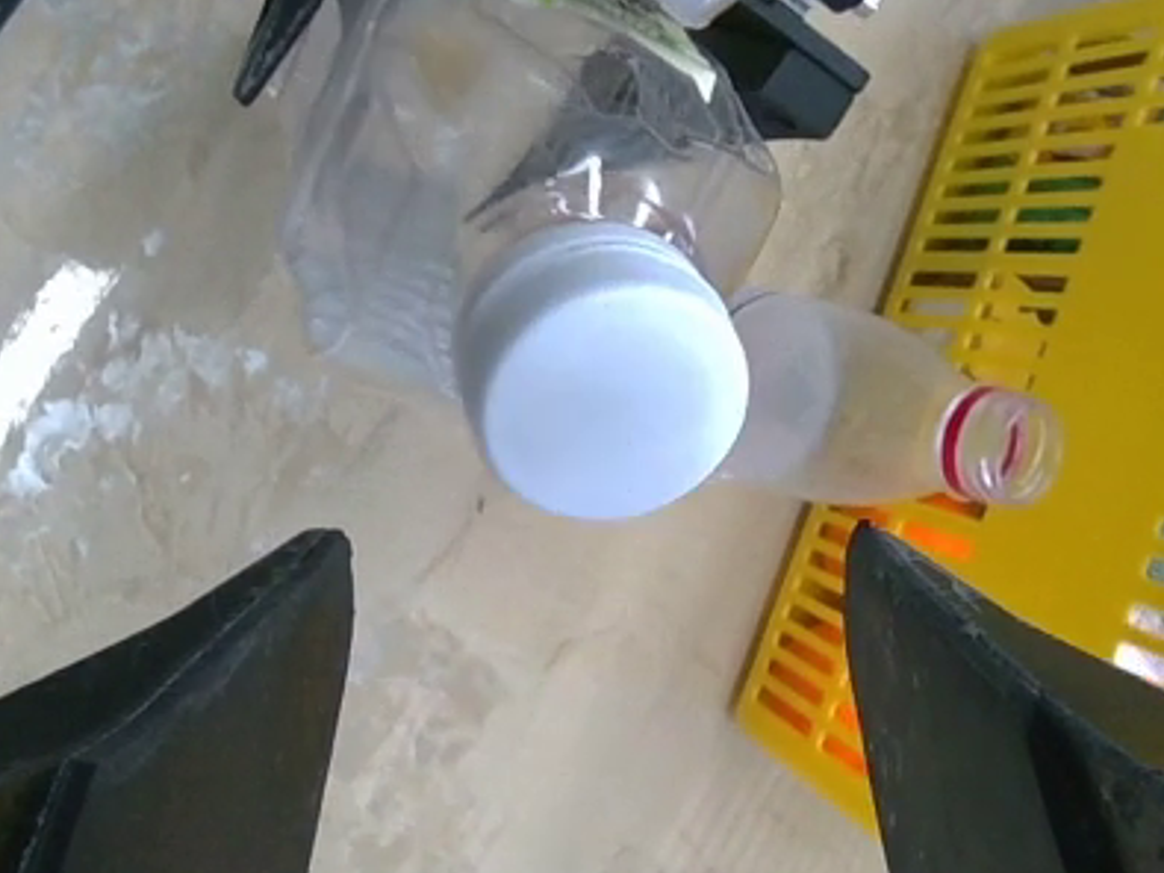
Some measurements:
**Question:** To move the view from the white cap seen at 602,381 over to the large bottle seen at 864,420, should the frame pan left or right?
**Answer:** Right

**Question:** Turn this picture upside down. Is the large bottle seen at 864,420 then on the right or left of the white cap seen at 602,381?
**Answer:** Left

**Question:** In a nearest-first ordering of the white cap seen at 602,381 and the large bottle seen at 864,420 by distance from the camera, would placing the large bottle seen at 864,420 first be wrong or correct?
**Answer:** Wrong

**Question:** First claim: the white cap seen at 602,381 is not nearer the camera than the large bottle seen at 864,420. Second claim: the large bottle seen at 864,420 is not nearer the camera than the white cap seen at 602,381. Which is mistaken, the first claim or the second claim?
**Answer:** The first claim

